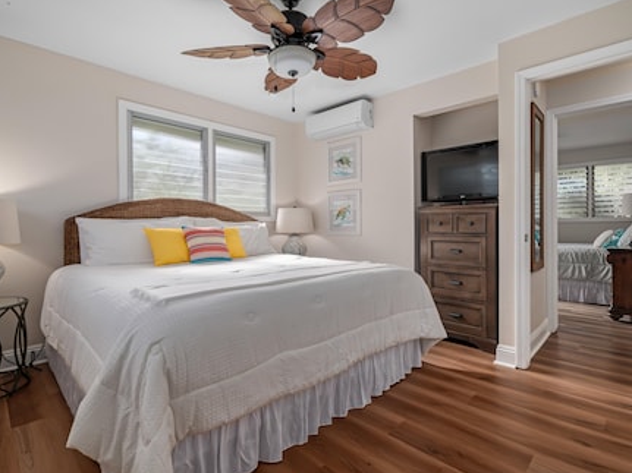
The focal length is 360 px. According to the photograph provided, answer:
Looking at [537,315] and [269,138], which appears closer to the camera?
[537,315]

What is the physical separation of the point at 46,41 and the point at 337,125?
8.38 ft

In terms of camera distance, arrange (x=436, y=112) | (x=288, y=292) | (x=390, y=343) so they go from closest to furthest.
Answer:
(x=288, y=292), (x=390, y=343), (x=436, y=112)

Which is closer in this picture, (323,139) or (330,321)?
(330,321)

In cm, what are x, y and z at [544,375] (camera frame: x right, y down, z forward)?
(155, 94, 243)

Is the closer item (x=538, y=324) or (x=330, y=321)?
(x=330, y=321)

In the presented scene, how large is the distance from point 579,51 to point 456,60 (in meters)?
0.91

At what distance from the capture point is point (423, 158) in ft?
11.8

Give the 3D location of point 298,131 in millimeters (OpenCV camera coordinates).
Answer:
(-218, -1365, 4620)

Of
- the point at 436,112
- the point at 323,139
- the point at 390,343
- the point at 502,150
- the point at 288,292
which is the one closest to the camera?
the point at 288,292

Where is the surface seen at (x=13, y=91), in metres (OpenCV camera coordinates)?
(-2.19, -1.06, 2.67)

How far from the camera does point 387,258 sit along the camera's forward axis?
3.71 metres

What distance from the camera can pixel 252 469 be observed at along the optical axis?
1.52 m

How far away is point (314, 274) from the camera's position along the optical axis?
203 cm

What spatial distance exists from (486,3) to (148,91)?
9.41 ft

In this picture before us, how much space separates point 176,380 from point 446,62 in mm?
3059

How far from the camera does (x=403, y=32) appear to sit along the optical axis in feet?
8.26

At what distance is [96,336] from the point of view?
60.2 inches

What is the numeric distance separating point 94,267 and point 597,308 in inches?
211

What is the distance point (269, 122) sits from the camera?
14.3 feet

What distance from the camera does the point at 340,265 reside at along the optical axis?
7.78ft

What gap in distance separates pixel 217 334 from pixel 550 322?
3283mm

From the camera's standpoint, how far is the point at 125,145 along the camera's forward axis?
10.6 feet
